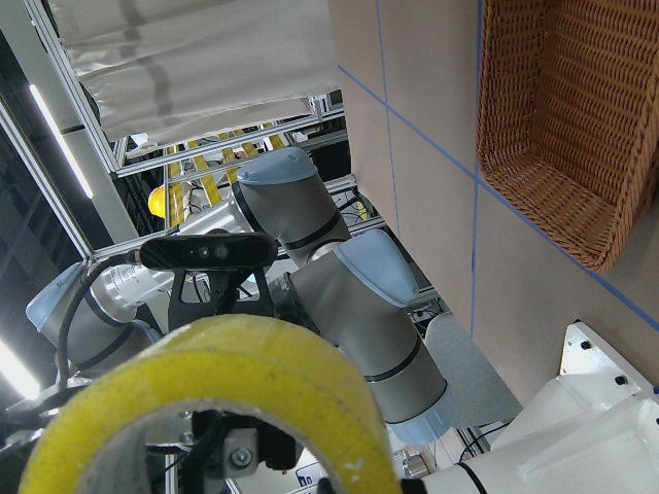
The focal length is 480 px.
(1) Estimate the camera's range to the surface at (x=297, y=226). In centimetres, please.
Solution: 53 centimetres.
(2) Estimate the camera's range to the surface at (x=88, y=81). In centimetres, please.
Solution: 187 centimetres.
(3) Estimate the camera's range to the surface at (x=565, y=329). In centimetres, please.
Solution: 68 centimetres.
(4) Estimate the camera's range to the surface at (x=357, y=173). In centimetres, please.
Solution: 159 centimetres.
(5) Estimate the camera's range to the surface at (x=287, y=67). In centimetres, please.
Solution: 196 centimetres.
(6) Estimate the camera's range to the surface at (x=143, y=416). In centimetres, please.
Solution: 12 centimetres.
